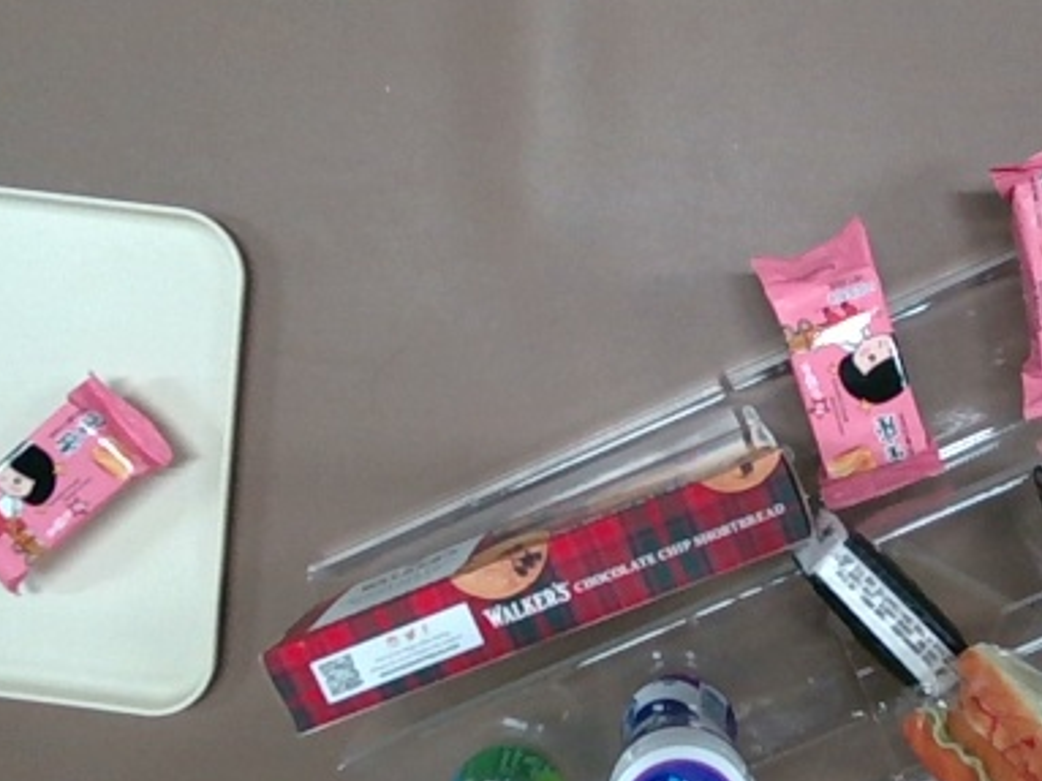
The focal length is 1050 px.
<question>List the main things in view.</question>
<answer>There are pink snack packets, a pale tray, a Walker's shortbread box, a clear plastic rack, a black packet with a white label, a hot dog-like item, a green object and a blue and white object.</answer>
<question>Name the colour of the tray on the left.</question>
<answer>Cream or off-white</answer>
<question>What would you say the width of the red tartan biscuit box at (540, 594) is (centimetres)?</question>
<answer>4.6</answer>
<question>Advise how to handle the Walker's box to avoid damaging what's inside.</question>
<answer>Grip gently; shortbread can crumble</answer>
